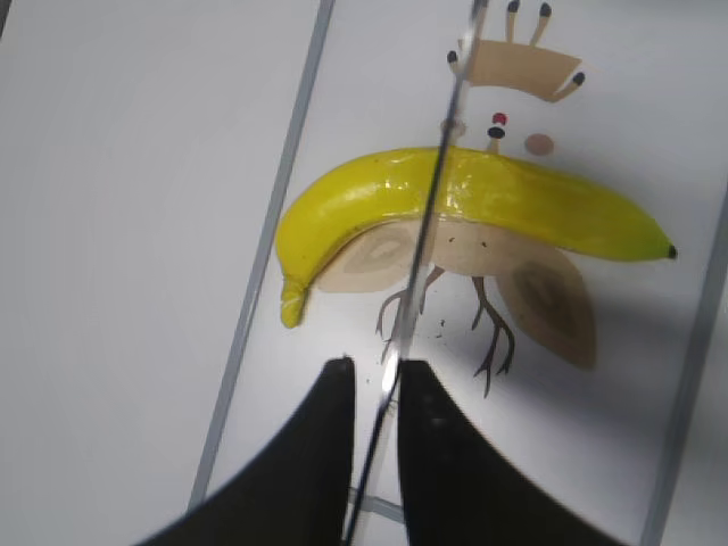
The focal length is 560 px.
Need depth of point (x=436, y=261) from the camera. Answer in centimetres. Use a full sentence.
From where the picture was taken, point (x=436, y=261) is about 28.3 cm away.
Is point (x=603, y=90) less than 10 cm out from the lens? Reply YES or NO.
NO
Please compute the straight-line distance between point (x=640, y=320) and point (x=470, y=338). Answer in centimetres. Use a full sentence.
Going straight from point (x=640, y=320) to point (x=470, y=338) covers 7.8 cm.
